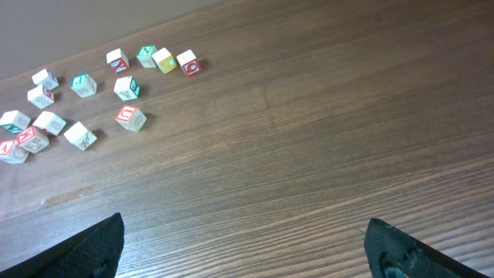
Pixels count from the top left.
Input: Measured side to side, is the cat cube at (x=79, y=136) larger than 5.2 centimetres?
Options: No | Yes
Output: No
